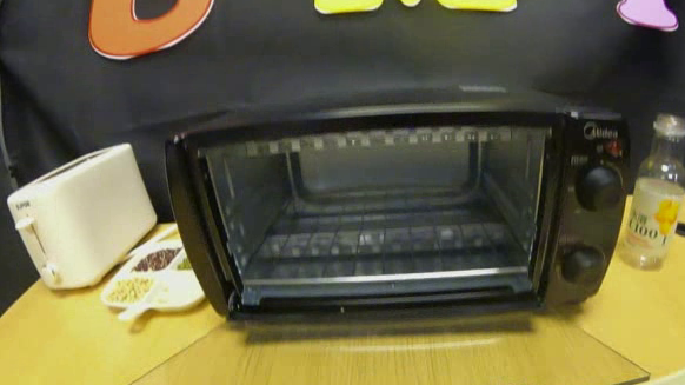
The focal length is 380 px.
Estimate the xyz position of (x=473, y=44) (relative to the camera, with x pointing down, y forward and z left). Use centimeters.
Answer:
(-28.2, 54.4, -19.8)

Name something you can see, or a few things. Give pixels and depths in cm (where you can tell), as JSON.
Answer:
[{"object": "black electric oven", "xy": [392, 200], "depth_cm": 43.2}, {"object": "white toaster", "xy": [80, 210]}, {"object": "clear bottle", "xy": [656, 194]}]

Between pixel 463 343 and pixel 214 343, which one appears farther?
pixel 214 343

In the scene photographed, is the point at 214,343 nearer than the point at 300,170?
Yes

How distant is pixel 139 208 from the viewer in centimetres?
52.2

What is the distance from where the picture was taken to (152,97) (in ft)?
1.921

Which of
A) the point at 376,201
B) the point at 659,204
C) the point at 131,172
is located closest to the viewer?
the point at 659,204

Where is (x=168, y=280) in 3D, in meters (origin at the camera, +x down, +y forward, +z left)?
(0.100, 0.370, 0.193)

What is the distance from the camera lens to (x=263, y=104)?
586 mm

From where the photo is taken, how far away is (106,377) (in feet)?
0.836

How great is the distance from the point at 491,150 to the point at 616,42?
0.451 metres

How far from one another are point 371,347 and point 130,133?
0.590 meters

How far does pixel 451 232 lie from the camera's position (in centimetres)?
33.7

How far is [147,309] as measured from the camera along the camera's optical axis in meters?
0.327

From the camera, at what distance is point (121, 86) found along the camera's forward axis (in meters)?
0.579

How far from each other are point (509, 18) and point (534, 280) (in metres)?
0.514

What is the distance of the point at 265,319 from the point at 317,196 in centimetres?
20.7

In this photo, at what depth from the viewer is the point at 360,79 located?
57.2 centimetres
